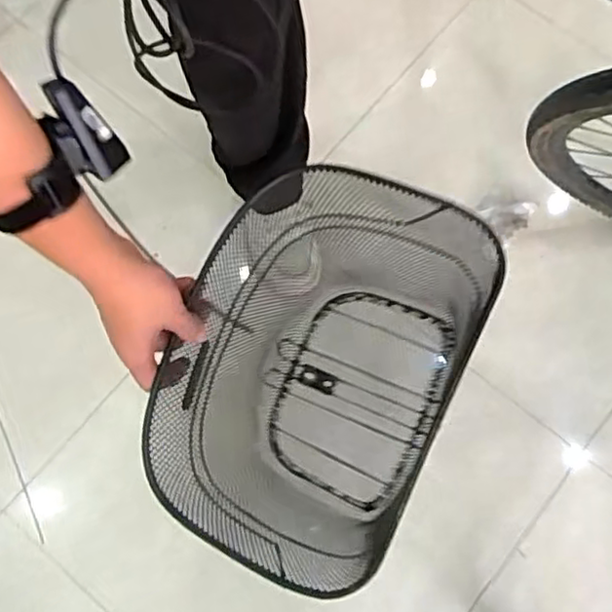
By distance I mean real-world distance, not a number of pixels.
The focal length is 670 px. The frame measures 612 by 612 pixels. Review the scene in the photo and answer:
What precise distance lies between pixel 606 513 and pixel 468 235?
45.5cm

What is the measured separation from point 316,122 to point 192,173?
22.2cm

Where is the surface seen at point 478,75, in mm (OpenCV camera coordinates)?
(305, -408, 1181)

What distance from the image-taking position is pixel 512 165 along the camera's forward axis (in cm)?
113.6

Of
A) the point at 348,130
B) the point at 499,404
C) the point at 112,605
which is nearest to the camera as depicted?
the point at 112,605

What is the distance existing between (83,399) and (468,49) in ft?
2.906

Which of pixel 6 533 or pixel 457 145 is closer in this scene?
pixel 6 533

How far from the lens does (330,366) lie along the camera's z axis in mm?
804

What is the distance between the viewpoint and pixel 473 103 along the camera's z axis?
116.4 cm

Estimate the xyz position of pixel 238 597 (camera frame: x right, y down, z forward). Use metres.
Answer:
(-0.094, 0.406, 0.924)

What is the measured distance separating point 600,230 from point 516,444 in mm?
393

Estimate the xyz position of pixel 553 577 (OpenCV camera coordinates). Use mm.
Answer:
(349, 383, 924)

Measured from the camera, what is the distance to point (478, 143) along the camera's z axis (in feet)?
3.753

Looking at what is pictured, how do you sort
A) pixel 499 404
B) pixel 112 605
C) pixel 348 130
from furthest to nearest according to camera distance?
pixel 348 130 → pixel 499 404 → pixel 112 605

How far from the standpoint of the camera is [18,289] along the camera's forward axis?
106.4 cm

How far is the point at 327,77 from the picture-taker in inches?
45.39

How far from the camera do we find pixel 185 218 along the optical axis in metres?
1.105

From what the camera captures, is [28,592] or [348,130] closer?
[28,592]

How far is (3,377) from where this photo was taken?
1.035 m

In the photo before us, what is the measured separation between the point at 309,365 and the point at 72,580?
47.3 cm

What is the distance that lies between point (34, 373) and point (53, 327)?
0.246ft

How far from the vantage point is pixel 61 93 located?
447mm
